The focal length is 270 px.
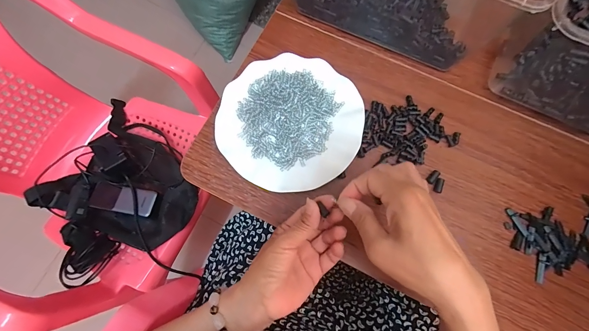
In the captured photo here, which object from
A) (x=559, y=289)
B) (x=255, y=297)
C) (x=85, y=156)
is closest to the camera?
(x=255, y=297)

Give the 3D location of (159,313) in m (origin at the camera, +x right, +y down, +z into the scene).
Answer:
(-0.183, 0.201, 0.370)

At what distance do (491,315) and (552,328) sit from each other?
0.635ft

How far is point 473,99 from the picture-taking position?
38.5 centimetres

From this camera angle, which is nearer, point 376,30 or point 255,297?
point 255,297

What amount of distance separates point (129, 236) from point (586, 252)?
739 millimetres

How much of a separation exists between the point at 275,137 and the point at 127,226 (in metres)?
0.416

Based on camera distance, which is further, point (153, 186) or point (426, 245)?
point (153, 186)

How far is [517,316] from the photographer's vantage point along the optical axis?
12.73 inches

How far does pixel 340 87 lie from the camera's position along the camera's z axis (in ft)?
1.215

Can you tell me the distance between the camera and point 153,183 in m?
0.620

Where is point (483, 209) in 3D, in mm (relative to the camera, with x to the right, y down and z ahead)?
(241, 56, 350)

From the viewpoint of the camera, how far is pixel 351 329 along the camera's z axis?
432mm

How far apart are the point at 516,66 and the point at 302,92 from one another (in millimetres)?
296

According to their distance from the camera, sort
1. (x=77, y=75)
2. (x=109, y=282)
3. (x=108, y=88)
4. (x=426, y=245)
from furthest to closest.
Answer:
(x=108, y=88) → (x=77, y=75) → (x=109, y=282) → (x=426, y=245)

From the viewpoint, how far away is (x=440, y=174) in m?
0.360

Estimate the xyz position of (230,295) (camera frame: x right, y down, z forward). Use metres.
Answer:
(-0.065, 0.131, 0.275)

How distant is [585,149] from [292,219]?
402mm

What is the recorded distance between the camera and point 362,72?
398 millimetres

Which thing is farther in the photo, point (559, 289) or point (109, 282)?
point (109, 282)

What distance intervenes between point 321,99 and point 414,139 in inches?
5.39

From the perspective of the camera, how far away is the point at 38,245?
713 mm

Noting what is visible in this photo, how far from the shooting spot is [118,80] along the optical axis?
1.003 m
